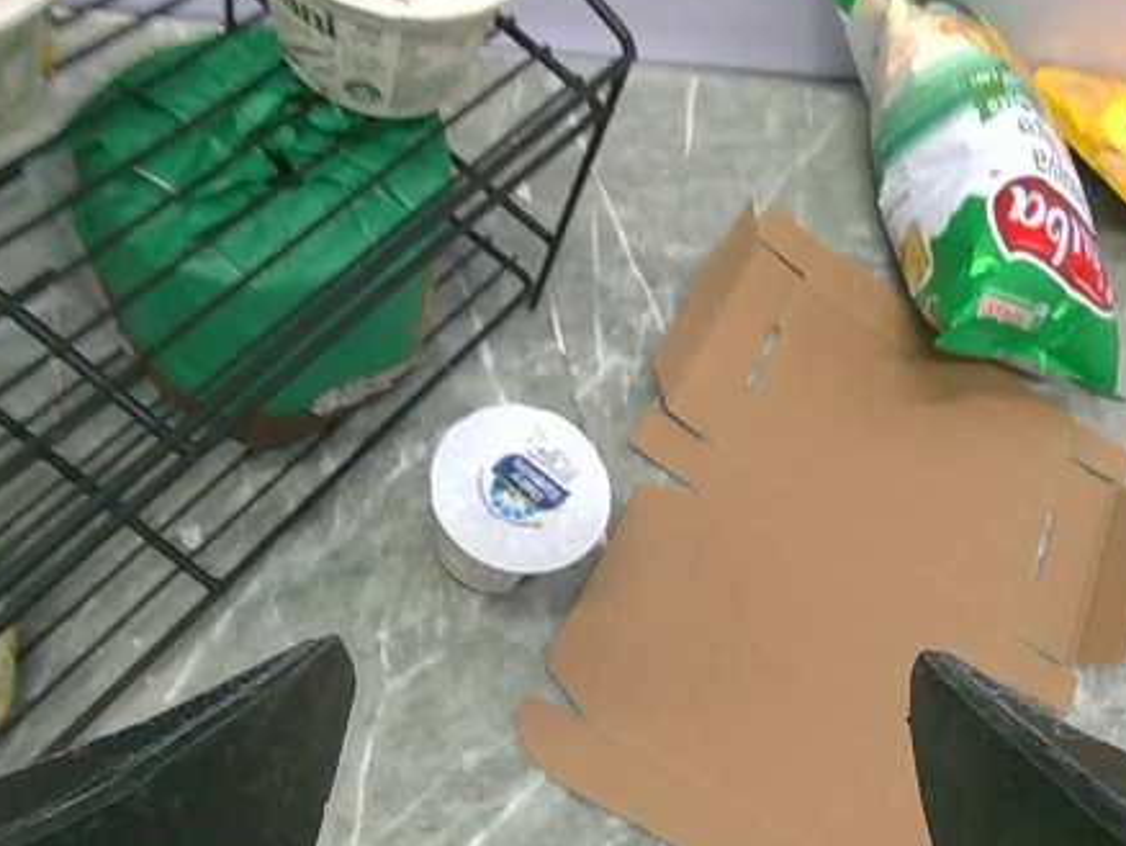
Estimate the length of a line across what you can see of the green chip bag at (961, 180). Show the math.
Physical size: about 10.3 cm
Edges: (881, 204), (1066, 151)
Size in pixels = sqrt((1066 - 881)^2 + (204 - 151)^2) = 192 px
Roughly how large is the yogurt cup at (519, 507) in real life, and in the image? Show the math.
Physical size: about 7.2 cm
Edges: (480, 412), (546, 572)
Size in pixels = sqrt((546 - 480)^2 + (572 - 412)^2) = 173 px
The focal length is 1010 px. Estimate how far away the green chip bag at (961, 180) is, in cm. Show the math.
Depth = focal length * physical size / size in pixels = 1010 * 10.3 / 192 = 54.2 cm
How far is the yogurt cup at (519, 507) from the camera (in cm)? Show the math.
Depth = focal length * physical size / size in pixels = 1010 * 7.2 / 173 = 42.0 cm
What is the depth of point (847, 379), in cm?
56.8
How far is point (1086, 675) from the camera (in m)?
0.555
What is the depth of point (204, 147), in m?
0.329
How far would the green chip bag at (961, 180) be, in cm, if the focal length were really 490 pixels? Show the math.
Depth = focal length * physical size / size in pixels = 490 * 10.3 / 192 = 26.3 cm
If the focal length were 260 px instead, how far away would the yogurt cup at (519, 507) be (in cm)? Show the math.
Depth = focal length * physical size / size in pixels = 260 * 7.2 / 173 = 10.8 cm
